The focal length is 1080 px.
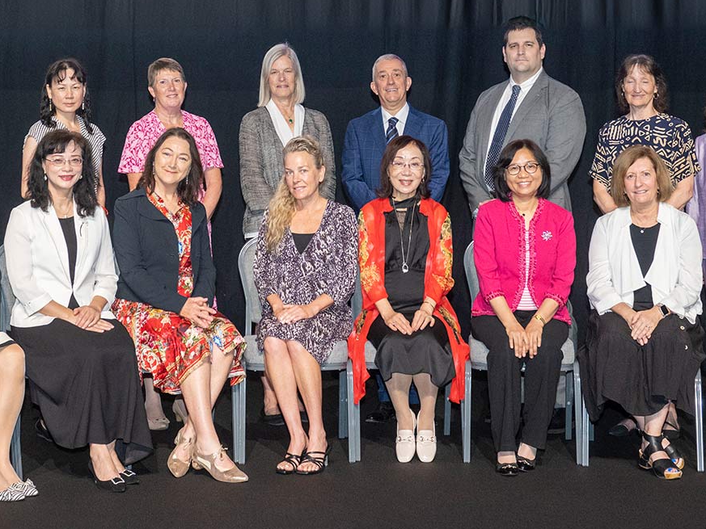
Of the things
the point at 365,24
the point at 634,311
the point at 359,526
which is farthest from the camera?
the point at 365,24

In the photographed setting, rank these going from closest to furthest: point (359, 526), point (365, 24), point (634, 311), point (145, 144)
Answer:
point (359, 526)
point (634, 311)
point (145, 144)
point (365, 24)

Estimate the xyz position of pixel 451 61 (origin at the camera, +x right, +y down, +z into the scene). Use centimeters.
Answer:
(51, -105, 557)

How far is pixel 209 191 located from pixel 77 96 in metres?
0.69

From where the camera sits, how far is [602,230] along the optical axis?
413 cm

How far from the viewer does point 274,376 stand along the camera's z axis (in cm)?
402

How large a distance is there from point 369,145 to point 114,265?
1334mm

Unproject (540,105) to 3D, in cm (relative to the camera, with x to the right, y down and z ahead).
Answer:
(82, -69, 466)

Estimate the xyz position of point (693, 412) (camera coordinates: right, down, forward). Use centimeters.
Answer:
(124, 54, 388)

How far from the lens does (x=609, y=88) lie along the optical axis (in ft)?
18.3

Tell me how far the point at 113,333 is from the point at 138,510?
666 millimetres

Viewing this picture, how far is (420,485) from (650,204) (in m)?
1.38

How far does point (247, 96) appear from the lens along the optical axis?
575 cm

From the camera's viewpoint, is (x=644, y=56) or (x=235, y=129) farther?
(x=235, y=129)

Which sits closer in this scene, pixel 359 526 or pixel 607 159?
pixel 359 526

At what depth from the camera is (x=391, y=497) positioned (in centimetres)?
358

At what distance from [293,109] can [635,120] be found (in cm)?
151

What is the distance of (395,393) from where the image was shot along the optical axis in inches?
160

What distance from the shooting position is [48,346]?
3.77 meters

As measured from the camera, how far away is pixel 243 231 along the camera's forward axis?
17.9 feet

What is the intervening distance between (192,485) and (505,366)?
3.92 feet

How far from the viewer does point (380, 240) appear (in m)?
4.21

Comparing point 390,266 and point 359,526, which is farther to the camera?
point 390,266
